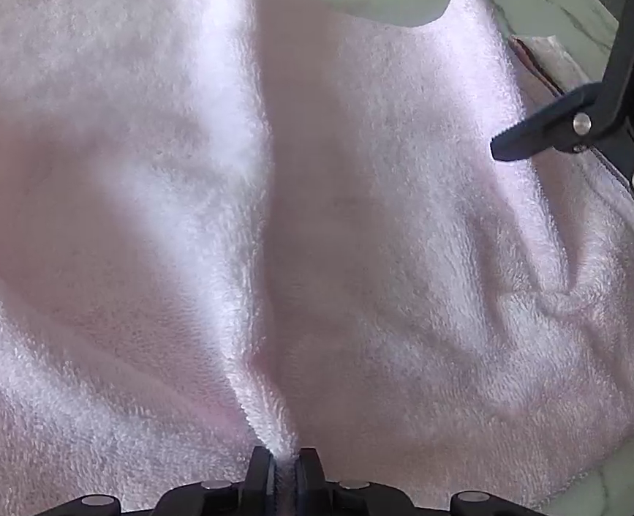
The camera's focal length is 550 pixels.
> Of the two, point x=45, y=238 and point x=458, y=505, which one is farther back?
Point x=45, y=238 is more distant.
